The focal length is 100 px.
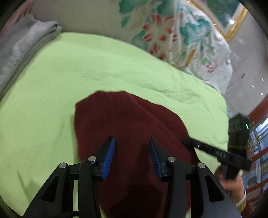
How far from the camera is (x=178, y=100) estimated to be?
365 millimetres

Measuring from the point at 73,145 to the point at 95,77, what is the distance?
0.550 ft

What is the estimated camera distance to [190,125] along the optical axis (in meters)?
0.318

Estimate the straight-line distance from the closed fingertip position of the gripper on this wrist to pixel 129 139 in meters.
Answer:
0.005

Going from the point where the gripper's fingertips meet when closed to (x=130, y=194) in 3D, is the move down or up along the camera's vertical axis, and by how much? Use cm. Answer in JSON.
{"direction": "down", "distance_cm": 5.3}

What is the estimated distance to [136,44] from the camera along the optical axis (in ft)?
1.220

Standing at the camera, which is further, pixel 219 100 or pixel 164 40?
pixel 219 100

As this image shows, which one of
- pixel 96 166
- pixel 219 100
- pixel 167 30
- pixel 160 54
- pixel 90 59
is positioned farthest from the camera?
pixel 219 100

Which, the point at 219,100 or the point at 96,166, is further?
the point at 219,100

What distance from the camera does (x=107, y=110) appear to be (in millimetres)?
139

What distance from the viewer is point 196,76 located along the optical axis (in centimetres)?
53.9

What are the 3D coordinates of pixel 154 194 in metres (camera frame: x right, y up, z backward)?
(0.028, -0.101, -0.096)

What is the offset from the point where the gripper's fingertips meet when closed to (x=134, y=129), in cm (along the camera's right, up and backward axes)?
(0.3, 1.2, -0.7)

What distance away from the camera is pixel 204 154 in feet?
0.865

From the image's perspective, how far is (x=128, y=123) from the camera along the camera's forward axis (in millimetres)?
140

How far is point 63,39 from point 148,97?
1.188 feet

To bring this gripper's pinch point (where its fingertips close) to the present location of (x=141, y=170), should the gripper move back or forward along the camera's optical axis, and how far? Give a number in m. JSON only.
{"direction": "back", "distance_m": 0.025}

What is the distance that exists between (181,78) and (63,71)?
0.475 meters

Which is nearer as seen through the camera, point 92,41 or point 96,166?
point 96,166

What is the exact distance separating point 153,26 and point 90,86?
346mm

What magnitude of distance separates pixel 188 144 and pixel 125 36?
0.428 metres

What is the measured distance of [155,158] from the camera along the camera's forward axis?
3.21 inches

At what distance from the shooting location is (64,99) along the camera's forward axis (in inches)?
6.94

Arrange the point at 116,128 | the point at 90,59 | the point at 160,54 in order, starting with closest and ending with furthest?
the point at 116,128 < the point at 90,59 < the point at 160,54

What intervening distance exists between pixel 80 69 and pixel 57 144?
186 millimetres

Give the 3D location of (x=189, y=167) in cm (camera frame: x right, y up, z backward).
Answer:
(4.6, -4.4, -6.6)

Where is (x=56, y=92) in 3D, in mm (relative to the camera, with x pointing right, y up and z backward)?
(-161, 43, -172)
